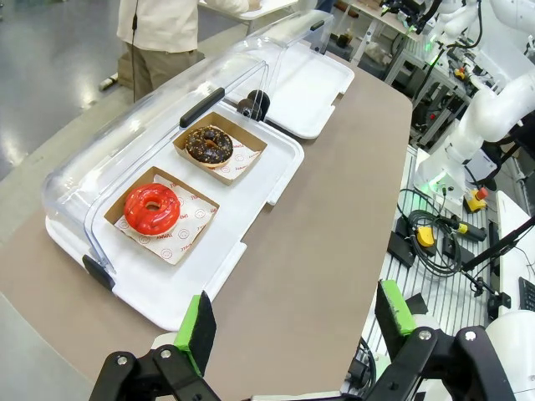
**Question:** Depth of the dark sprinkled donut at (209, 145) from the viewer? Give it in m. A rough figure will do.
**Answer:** 0.56 m.

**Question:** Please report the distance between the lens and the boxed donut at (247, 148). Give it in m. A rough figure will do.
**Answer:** 0.61 m.

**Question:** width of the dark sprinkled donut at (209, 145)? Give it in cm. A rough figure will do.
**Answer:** 9 cm.

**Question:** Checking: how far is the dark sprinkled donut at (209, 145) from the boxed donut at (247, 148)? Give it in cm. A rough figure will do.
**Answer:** 9 cm.

